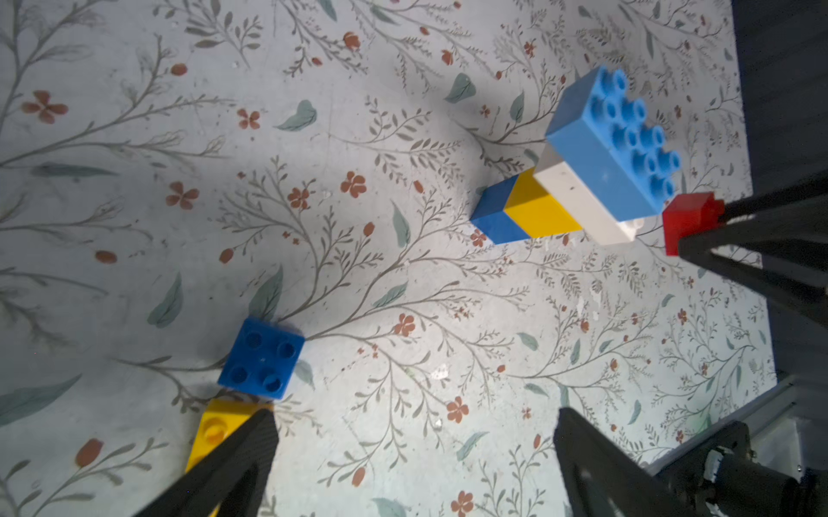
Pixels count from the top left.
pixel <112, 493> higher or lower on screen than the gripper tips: lower
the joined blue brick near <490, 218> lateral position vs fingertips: right by 5.7 centimeters
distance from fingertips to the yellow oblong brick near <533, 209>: 13.5 centimeters
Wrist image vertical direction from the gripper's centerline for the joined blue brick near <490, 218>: up
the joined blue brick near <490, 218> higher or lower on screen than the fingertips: higher
